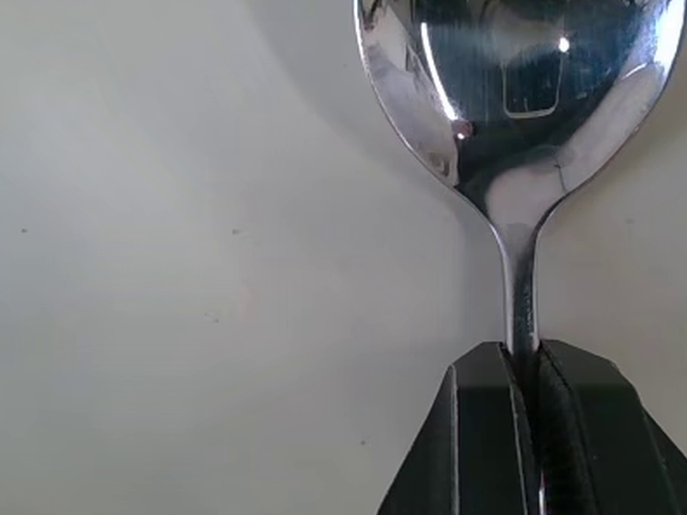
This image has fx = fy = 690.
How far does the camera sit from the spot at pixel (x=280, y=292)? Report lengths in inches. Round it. roughly 4in
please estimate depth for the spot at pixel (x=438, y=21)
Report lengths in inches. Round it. roughly 4in
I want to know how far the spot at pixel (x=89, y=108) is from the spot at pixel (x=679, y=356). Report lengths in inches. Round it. roughly 4in
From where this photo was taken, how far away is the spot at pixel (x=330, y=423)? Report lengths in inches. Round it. roughly 4in
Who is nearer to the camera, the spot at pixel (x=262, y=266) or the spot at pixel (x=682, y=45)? the spot at pixel (x=682, y=45)
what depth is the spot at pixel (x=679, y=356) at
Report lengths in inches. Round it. roughly 4in
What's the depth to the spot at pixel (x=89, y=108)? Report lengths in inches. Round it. roughly 5in
